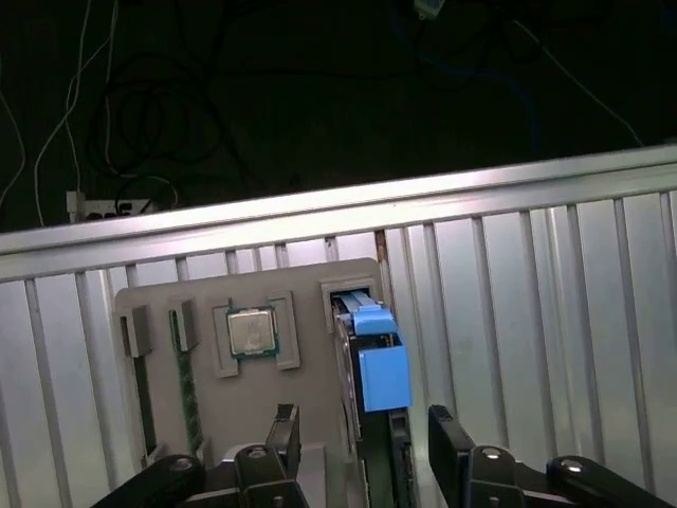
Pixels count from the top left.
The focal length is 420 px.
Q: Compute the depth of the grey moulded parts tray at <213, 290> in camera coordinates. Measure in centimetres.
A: 32.3
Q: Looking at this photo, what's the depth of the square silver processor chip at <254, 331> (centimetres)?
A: 31.3
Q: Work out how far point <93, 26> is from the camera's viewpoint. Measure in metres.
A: 1.130
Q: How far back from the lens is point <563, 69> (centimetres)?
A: 116.9
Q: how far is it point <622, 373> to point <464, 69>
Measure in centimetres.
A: 102.9
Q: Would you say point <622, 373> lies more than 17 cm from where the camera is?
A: yes
